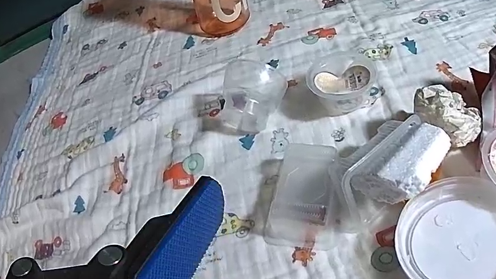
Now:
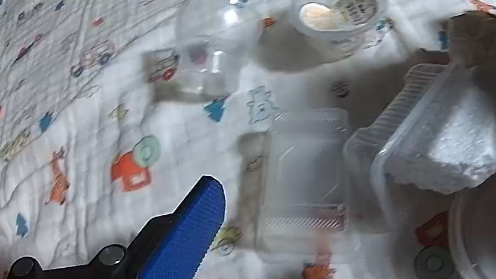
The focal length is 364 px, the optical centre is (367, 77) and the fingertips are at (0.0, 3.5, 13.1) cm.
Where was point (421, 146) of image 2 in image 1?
[374, 169]
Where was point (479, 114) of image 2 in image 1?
[416, 152]
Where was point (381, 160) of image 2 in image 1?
[349, 176]
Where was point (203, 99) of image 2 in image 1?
[239, 133]
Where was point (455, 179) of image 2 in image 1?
[395, 192]
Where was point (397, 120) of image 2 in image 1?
[364, 153]
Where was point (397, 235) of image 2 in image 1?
[362, 235]
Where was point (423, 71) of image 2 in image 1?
[390, 125]
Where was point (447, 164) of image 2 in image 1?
[388, 180]
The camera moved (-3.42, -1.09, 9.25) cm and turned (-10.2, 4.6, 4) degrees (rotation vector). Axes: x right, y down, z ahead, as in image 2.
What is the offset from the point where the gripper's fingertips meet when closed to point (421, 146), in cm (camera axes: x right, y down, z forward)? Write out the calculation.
In image 1: (374, 169)
Lens distortion: small
Corrected for the turn = (374, 169) rotated by (10.2, -4.6, -4) degrees = (349, 103)
Disparity in x = 349 − 421 = -72 px
Pixels from centre = 349 − 367 = -18 px
Depth = (focal length × move right − pixels from centre × move ahead) / disparity = (364 × (-3.42) − (-18) × 9.25) / (-72) = (-1244.88 − (-166.5)) / (-72) = -1078.38 / (-72) = 15.0 cm
Right of the camera = (x − centre x) × depth / focal length = (421 − 367) × 15.0 / 364 = 2.2 cm
Down from the camera = (y − centre y) × depth / focal length = (146 − 77) × 15.0 / 364 = 2.8 cm
From the fingertips = (right, down, depth) − fingertips = (2.2, 2.8, 15.0) − (0.0, 3.5, 13.1) = (2.2, -0.7, 1.9) cm
Between the fingers? no
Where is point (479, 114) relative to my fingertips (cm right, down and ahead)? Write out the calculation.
In image 1: (416, 152)
Lens distortion: small
Corrected for the turn = (416, 152) rotated by (10.2, -4.6, -4) degrees = (389, 83)
Disparity in x = 389 − 479 = -90 px
Pixels from centre = 389 − 367 = 22 px
Depth = (focal length × move right − pixels from centre × move ahead) / disparity = (364 × (-3.42) − 22 × 9.25) / (-90) = (-1244.88 − 203.5) / (-90) = -1448.38 / (-90) = 16.1 cm
Right of the camera ≈ 5.1 cm
Down from the camera ≈ 1.7 cm
From the fingertips = (right, down, depth) − fingertips = (5.1, 1.7, 16.1) − (0.0, 3.5, 13.1) = (5.1, -1.8, 3.0) cm
Between the fingers? no
